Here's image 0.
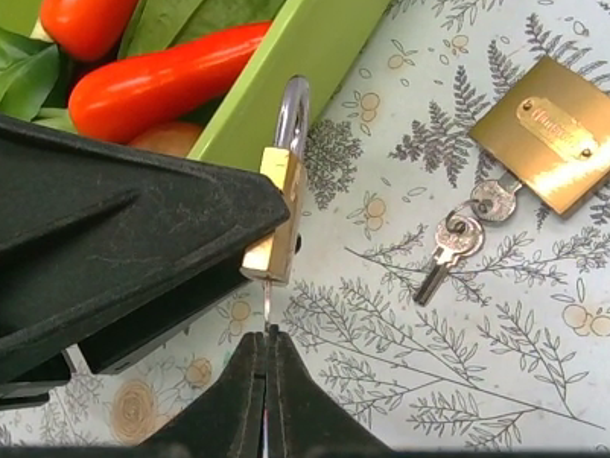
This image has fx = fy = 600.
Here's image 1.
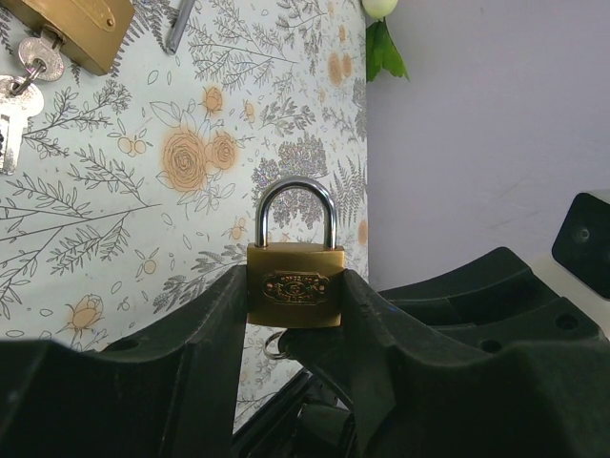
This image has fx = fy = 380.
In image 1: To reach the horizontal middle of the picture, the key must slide right.
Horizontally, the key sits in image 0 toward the right.
